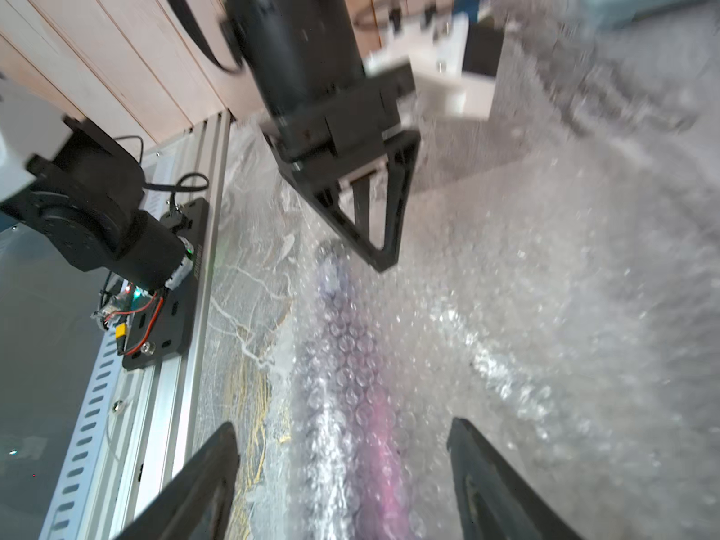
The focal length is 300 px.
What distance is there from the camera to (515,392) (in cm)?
18.2

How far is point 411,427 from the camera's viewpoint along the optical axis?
0.620ft

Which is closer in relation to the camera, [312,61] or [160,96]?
[312,61]

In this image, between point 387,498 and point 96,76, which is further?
point 96,76

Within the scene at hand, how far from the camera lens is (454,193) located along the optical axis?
0.884ft

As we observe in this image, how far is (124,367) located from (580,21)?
569 mm

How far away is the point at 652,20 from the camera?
0.30 m

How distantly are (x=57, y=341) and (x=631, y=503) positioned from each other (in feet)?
1.71

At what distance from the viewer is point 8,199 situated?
0.636 feet

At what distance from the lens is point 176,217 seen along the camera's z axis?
360 mm

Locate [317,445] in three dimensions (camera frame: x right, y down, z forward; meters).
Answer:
(-0.029, 0.108, 0.200)

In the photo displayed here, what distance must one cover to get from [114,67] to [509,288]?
60.3 cm

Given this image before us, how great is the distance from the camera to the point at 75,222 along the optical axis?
8.38 inches

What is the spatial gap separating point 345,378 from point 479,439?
0.14 meters

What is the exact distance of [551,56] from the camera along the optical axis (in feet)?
1.04

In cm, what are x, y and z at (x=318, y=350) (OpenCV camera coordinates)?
(-3.3, 5.8, 23.4)

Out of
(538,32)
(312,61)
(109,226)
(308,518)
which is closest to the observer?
(312,61)

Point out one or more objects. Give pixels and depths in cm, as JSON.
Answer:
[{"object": "bottle", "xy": [344, 355], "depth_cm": 22.5}]
